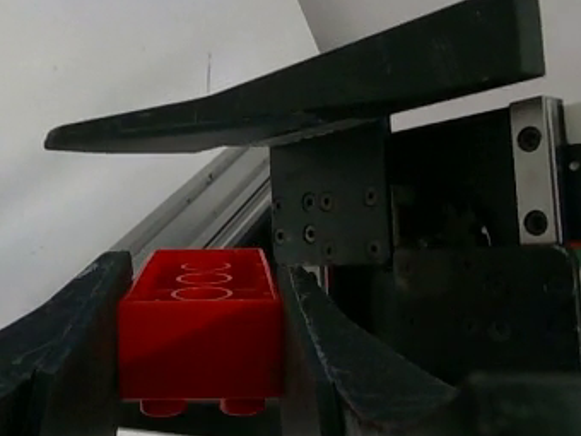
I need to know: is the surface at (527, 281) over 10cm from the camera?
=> yep
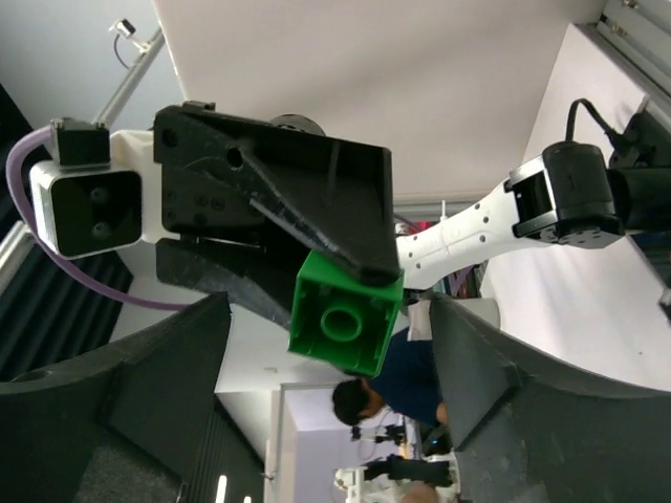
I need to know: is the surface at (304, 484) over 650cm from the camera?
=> nope
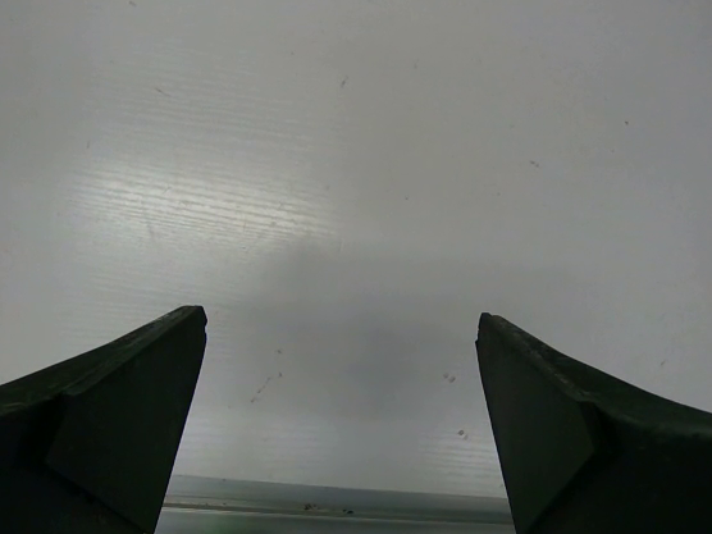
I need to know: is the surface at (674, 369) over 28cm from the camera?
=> yep
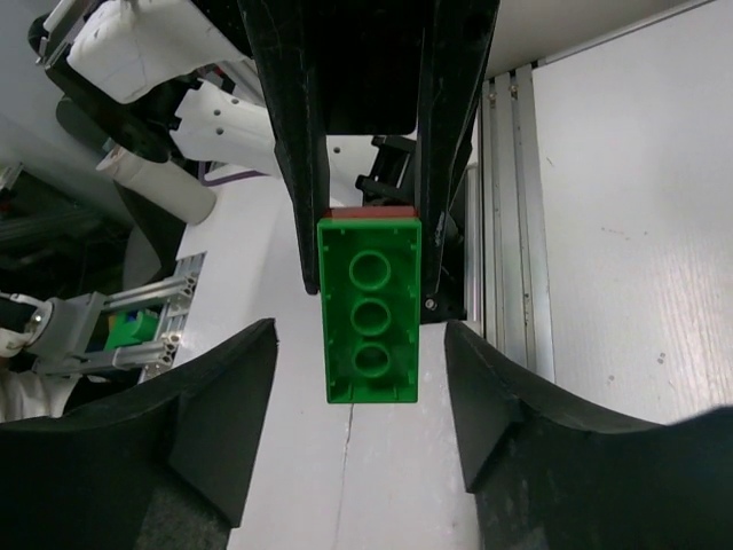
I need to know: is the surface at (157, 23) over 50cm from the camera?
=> nope
